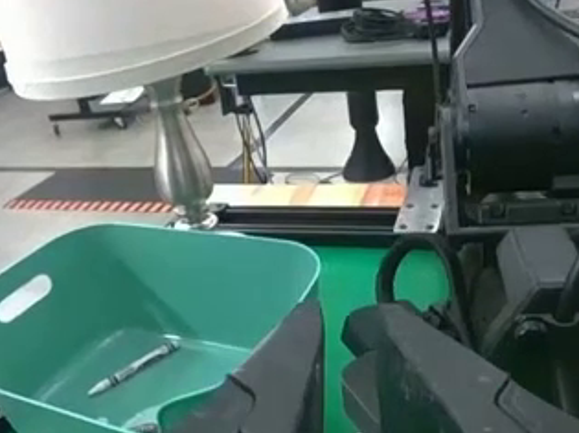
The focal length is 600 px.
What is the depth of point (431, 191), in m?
0.764
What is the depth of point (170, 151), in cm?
59.0
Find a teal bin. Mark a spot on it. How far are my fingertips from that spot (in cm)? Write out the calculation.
Where the fingertips would meet: at (351, 329), depth ≈ 11.0 cm
Teal bin: at (125, 287), depth ≈ 58.9 cm
Ahead = object depth − fingertip depth = 58.9 − 11.0 = 47.9 cm
Right of the fingertips ≈ -17.8 cm
Down from the fingertips ≈ 4.2 cm
Distance = √(ahead² + right² + down²) = √(47.9² + (-17.8)² + 4.2²) = 51.3 cm
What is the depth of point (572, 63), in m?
0.276
